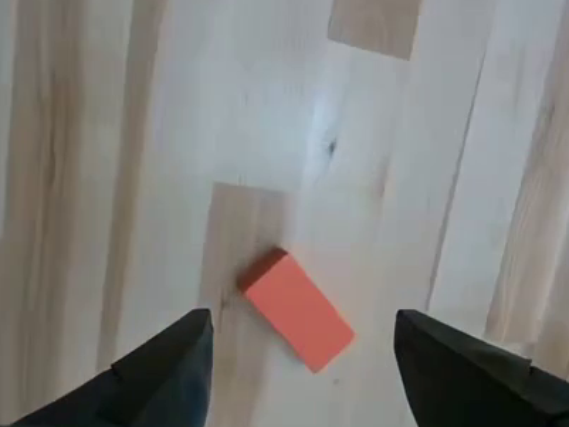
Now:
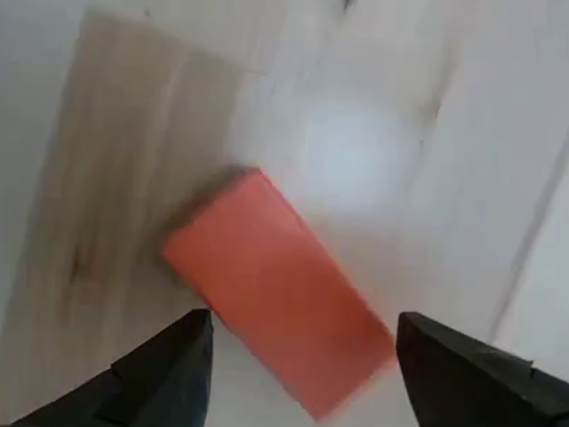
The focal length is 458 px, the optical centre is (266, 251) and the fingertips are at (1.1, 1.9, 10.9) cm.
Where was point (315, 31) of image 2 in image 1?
[320, 168]
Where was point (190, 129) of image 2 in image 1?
[267, 227]
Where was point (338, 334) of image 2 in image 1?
[327, 328]
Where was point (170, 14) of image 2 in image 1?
[251, 176]
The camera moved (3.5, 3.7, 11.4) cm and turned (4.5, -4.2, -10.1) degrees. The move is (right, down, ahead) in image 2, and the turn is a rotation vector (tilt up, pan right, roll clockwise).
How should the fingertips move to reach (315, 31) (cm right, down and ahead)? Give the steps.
Same point in image 1: (320, 168)
Lens distortion: small
Without the rotation = (320, 168) rotated by (-4.5, 4.2, 10.1) degrees = (364, 217)
Disparity in y = 217 − 31 = 186 px
Pixels from centre = 217 − 251 = -34 px
Depth = (focal length × move down − pixels from centre × move ahead) ÷ disparity = (458 × 3.7 − (-34) × 11.4) ÷ 186 = (1694.6 − (-387.6)) ÷ 186 = 2082.2 ÷ 186 = 11.2 cm
Right of the camera = (x − centre x) × depth ÷ focal length = (315 − 266) × 11.2 ÷ 458 = 1.2 cm
Down from the camera = (y − centre y) × depth ÷ focal length = (31 − 251) × 11.2 ÷ 458 = -5.4 cm
From the fingertips = (right, down, depth) − fingertips = (1.2, -5.4, 11.2) − (1.1, 1.9, 10.9) = (0.1, -7.3, 0.3) cm
Between the fingers? no
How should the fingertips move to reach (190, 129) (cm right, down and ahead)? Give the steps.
Same point in image 1: (267, 227)
Lens distortion: small
Without the rotation = (267, 227) rotated by (-4.5, 4.2, 10.1) degrees = (302, 266)
Disparity in y = 266 − 129 = 137 px
Pixels from centre = 266 − 251 = 15 px
Depth = (focal length × move down − pixels from centre × move ahead) ÷ disparity = (458 × 3.7 − 15 × 11.4) ÷ 137 = (1694.6 − 171) ÷ 137 = 1523.6 ÷ 137 = 11.1 cm
Right of the camera = (x − centre x) × depth ÷ focal length = (190 − 266) × 11.1 ÷ 458 = -1.8 cm
Down from the camera = (y − centre y) × depth ÷ focal length = (129 − 251) × 11.1 ÷ 458 = -3.0 cm
From the fingertips = (right, down, depth) − fingertips = (-1.8, -3.0, 11.1) − (1.1, 1.9, 10.9) = (-2.9, -4.9, 0.2) cm
Between the fingers? no
